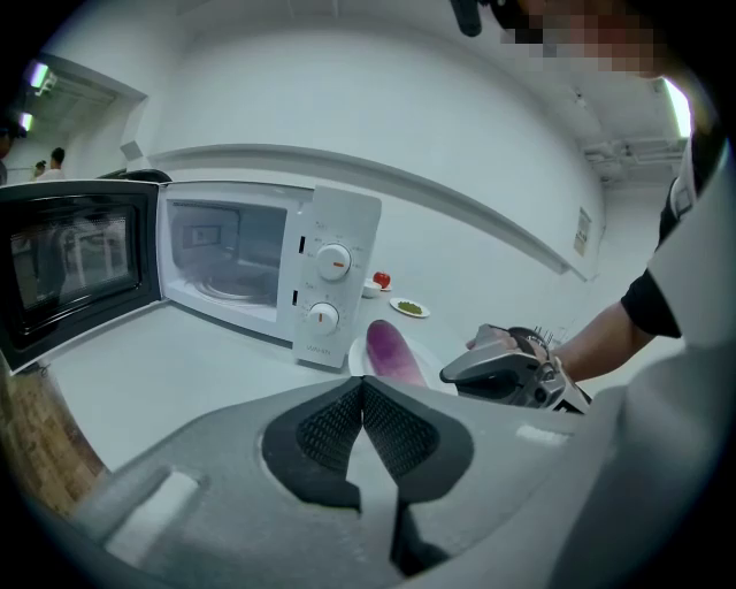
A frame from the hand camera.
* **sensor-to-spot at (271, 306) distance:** 315 millimeters.
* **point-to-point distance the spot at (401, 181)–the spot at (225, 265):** 1244 millimeters.
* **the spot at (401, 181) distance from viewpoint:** 1159 millimeters.
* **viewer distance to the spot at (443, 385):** 179 millimeters.
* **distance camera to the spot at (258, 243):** 490 millimeters.
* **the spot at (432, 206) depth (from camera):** 1245 millimeters.
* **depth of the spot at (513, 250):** 1382 millimeters.
